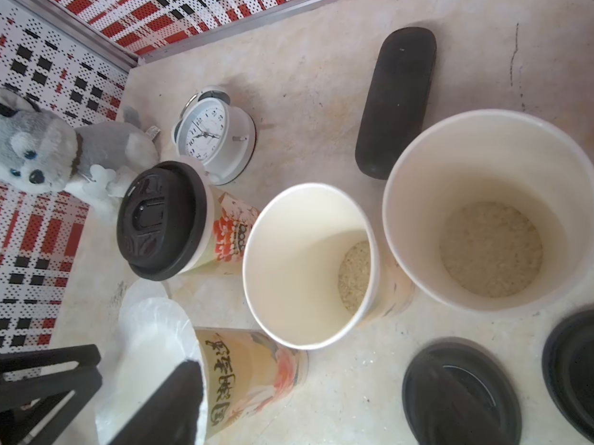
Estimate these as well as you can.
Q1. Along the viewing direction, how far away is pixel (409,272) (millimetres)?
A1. approximately 154 millimetres

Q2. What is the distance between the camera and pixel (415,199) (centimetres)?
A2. approximately 19.3 centimetres

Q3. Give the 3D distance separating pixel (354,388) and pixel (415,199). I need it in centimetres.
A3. approximately 21.4 centimetres

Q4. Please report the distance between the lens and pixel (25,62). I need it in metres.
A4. approximately 0.611 metres

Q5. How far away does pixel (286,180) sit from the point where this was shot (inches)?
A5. approximately 16.9 inches

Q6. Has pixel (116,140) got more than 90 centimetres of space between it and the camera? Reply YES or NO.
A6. NO

